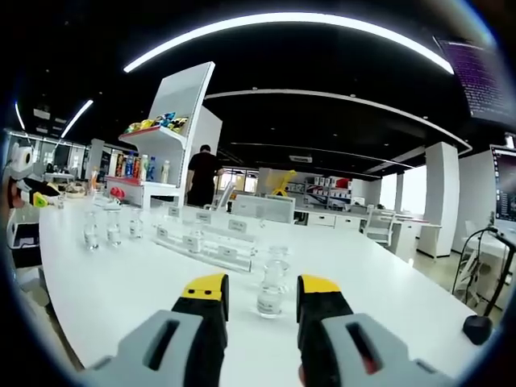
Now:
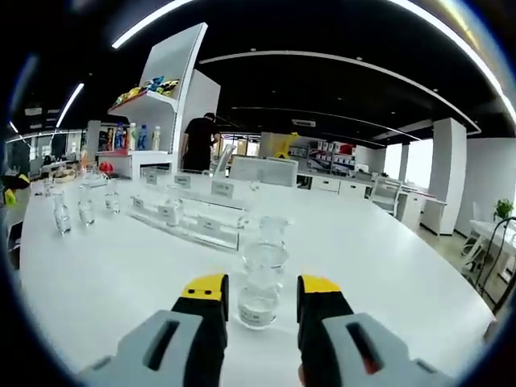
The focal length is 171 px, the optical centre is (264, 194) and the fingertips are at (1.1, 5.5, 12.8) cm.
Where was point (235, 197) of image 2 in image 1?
[248, 232]
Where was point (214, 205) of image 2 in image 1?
[230, 237]
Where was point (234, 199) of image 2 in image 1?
[247, 234]
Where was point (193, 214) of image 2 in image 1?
[213, 244]
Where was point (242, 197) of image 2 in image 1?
[253, 232]
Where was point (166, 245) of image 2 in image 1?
[192, 267]
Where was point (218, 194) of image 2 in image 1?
[234, 230]
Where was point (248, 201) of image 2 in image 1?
[258, 236]
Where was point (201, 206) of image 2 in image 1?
[219, 238]
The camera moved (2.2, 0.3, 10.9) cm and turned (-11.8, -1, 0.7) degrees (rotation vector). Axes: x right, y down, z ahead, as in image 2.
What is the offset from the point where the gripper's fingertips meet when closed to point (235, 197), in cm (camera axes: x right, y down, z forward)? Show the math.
In image 1: (248, 232)
Lens distortion: too large to triangulate
Estimated depth ≈ 33.2 cm
Right of the camera = (x − centre x) × depth ÷ focal length = (235 − 264) × 33.2 ÷ 171 = -5.6 cm
Down from the camera = (y − centre y) × depth ÷ focal length = (197 − 194) × 33.2 ÷ 171 = 0.6 cm
Offset = (right, down, depth) − fingertips = (-5.6, 0.6, 33.2) − (1.1, 5.5, 12.8) = (-6.7, -4.9, 20.4) cm
Would the fingertips close on that exact spot? no
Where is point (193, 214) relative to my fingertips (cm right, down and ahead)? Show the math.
In image 1: (213, 244)
Lens distortion: too large to triangulate
Estimated depth ≈ 31.8 cm
Right of the camera ≈ -14.4 cm
Down from the camera ≈ 4.2 cm
Offset = (right, down, depth) − fingertips = (-14.4, 4.2, 31.8) − (1.1, 5.5, 12.8) = (-15.5, -1.3, 19.0) cm
Would the fingertips close on that exact spot? no
